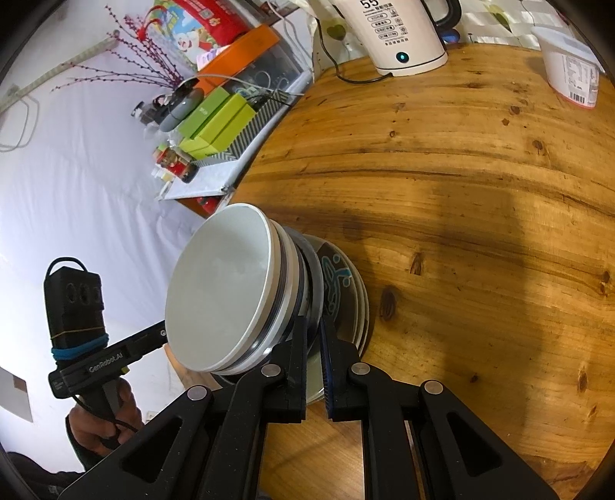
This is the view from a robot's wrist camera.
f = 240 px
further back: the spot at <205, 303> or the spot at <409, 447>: the spot at <205, 303>
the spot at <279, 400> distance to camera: 6.6 centimeters
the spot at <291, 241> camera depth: 13.3 centimeters
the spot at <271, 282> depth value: 10.7 centimeters
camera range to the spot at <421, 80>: 25.0 centimeters
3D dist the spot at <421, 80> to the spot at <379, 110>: 10.2 centimeters
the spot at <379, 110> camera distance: 27.0 centimeters
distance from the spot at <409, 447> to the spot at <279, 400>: 4.3 centimeters
